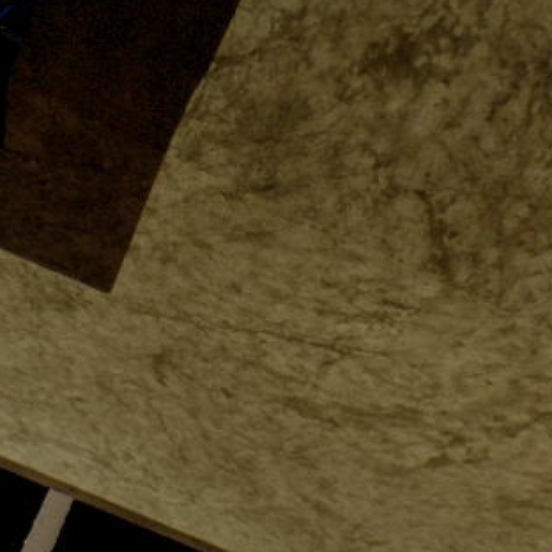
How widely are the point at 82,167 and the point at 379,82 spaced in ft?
1.58

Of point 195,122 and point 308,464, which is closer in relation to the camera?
point 195,122

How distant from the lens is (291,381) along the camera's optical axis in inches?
51.3

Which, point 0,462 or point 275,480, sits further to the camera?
point 0,462

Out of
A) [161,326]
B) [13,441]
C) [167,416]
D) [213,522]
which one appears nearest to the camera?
[161,326]

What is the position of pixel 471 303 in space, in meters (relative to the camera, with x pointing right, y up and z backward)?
(0.30, -0.03, -0.95)

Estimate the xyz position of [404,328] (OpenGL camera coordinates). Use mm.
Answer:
(219, -81, -1043)

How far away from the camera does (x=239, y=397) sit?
56.4 inches

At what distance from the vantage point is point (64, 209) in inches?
38.7

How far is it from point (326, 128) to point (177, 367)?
776 millimetres

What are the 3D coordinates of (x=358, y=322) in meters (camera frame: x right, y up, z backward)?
(0.14, -0.07, -1.06)

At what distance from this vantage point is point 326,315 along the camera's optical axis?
1067 mm

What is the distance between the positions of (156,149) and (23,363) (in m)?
1.05

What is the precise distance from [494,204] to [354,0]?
0.37 metres

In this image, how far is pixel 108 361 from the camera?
1457 millimetres

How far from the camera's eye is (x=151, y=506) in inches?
97.4

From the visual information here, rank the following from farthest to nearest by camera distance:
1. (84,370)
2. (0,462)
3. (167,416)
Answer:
1. (0,462)
2. (167,416)
3. (84,370)

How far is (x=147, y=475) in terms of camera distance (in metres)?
2.14

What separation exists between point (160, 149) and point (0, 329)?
0.91 meters

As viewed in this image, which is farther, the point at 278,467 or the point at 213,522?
the point at 213,522

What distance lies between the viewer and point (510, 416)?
1202 mm

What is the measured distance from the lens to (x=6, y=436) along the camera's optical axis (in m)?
2.23

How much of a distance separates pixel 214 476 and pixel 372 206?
1364 millimetres
